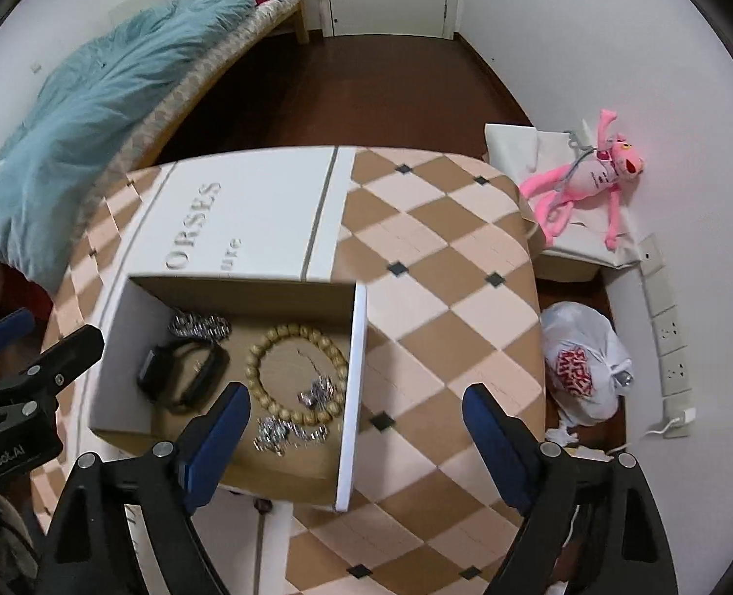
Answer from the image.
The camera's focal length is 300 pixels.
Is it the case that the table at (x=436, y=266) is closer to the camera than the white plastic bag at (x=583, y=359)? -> Yep
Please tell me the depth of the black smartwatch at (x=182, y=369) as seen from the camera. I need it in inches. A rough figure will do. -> Approx. 8 in
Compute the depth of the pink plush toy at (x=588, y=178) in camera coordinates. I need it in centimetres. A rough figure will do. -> Approx. 53 cm
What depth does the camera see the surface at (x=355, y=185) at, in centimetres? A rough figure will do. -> Approx. 29 cm
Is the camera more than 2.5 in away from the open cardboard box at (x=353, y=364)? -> Yep
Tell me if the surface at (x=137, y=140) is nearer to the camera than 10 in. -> Nope
